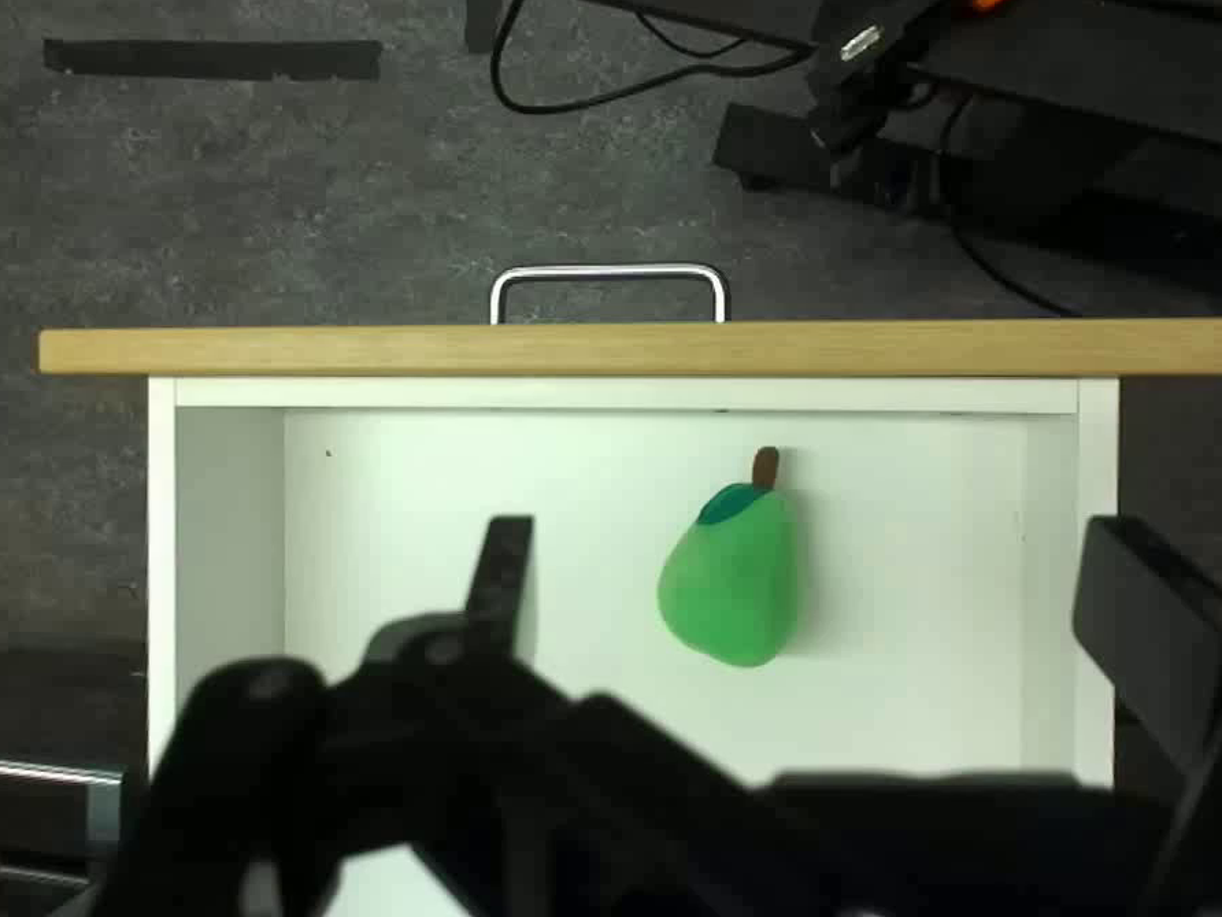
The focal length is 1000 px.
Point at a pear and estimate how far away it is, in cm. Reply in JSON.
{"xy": [734, 581], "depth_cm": 39.5}
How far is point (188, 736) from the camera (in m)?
0.100
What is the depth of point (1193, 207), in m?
1.090
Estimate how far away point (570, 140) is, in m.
1.222
